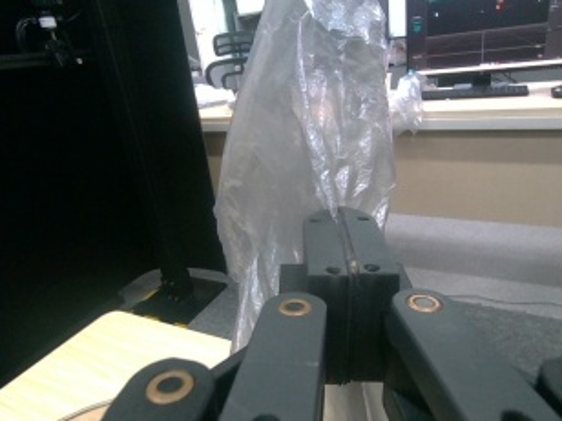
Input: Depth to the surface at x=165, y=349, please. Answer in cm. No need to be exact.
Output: 57cm
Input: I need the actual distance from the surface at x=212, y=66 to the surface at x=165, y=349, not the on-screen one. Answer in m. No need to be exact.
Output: 2.63m
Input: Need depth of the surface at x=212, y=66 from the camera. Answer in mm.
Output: 2865mm
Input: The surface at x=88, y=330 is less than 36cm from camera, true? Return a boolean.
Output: false
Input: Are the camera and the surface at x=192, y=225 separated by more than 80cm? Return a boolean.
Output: true
